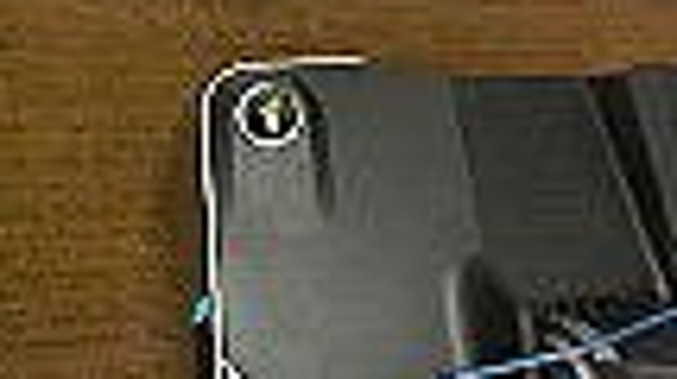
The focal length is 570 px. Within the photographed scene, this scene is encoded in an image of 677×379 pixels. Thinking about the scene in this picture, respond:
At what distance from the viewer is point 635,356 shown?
38.4cm

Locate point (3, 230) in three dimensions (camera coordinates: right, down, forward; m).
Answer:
(-0.406, 0.050, 0.671)

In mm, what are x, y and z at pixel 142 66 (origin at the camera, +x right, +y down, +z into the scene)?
(-255, -160, 741)

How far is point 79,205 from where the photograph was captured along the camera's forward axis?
2.267 feet

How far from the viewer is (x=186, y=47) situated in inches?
29.48

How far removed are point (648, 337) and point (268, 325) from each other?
0.269 metres

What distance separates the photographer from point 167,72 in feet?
2.435

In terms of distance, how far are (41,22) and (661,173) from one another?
2.337 feet

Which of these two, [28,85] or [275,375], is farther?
[28,85]

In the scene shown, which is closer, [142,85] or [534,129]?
[534,129]

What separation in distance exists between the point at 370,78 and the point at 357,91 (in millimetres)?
19

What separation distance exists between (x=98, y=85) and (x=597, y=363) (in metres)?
0.632

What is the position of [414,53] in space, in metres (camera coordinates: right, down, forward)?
(0.100, -0.182, 0.789)

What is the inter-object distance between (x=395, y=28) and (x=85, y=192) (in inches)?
18.25

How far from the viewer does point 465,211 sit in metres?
0.496

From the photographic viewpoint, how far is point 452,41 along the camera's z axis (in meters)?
0.805

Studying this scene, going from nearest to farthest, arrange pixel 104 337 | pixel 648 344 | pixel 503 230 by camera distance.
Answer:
pixel 648 344
pixel 503 230
pixel 104 337

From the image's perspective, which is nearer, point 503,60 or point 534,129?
point 534,129

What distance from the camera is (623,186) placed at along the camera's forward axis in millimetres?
584

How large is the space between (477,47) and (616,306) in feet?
1.344

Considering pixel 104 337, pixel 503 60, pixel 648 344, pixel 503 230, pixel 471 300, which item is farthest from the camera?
pixel 503 60

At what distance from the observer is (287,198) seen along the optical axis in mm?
466

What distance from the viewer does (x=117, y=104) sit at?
2.385 feet
